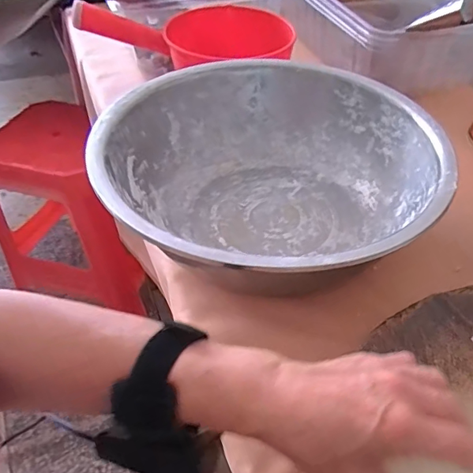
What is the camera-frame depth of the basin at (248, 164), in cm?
47.3
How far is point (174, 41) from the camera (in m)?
0.597
